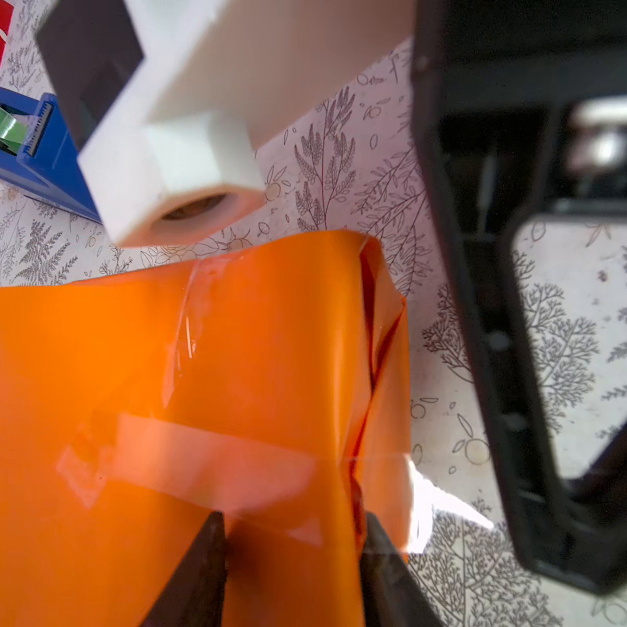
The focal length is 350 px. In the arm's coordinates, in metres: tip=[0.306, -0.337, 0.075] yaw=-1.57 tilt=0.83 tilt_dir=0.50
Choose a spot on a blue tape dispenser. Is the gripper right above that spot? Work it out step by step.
Blue tape dispenser: at (21, 153)
Spot straight below the gripper: (291, 532)
Error right in the image ≈ -0.185 m
Error up in the image ≈ 0.177 m
Image right, in the arm's axes = (cos(yaw), sin(yaw)) = (cos(-1.57), sin(-1.57)) = (0.001, -1.000)
Image up, in the arm's axes = (-sin(yaw), cos(yaw)) = (1.000, 0.001)
Move = error right × image right + error up × image up = -0.185 × (0.001, -1.000) + 0.177 × (1.000, 0.001) = (0.177, 0.185) m
New position = tip + move = (0.306, -0.337) + (0.177, 0.185) = (0.483, -0.152) m
Distance to move = √(0.177² + 0.185²) = 0.256 m
Lined up (within 0.02 m)? 0.256 ≥ 0.02, so no
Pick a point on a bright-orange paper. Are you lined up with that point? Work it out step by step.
Bright-orange paper: at (108, 408)
Spot straight below the gripper: (291, 532)
Error right in the image ≈ -0.062 m
Error up in the image ≈ 0.031 m
Image right, in the arm's axes = (cos(yaw), sin(yaw)) = (cos(-1.57), sin(-1.57)) = (0.001, -1.000)
Image up, in the arm's axes = (-sin(yaw), cos(yaw)) = (1.000, 0.001)
Move = error right × image right + error up × image up = -0.062 × (0.001, -1.000) + 0.031 × (1.000, 0.001) = (0.031, 0.062) m
New position = tip + move = (0.306, -0.337) + (0.031, 0.062) = (0.337, -0.275) m
Distance to move = √(0.031² + 0.062²) = 0.069 m
Lined up (within 0.02 m)? 0.069 ≥ 0.02, so no
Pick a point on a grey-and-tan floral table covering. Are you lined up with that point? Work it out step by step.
Grey-and-tan floral table covering: at (617, 283)
Spot straight below the gripper: (291, 532)
Error right in the image ≈ 0.099 m
Error up in the image ≈ 0.073 m
Image right, in the arm's axes = (cos(yaw), sin(yaw)) = (cos(-1.57), sin(-1.57)) = (0.001, -1.000)
Image up, in the arm's axes = (-sin(yaw), cos(yaw)) = (1.000, 0.001)
Move = error right × image right + error up × image up = 0.099 × (0.001, -1.000) + 0.073 × (1.000, 0.001) = (0.073, -0.099) m
New position = tip + move = (0.306, -0.337) + (0.073, -0.099) = (0.379, -0.436) m
Distance to move = √(0.073² + (-0.099)²) = 0.123 m
Lined up (within 0.02 m)? 0.123 ≥ 0.02, so no
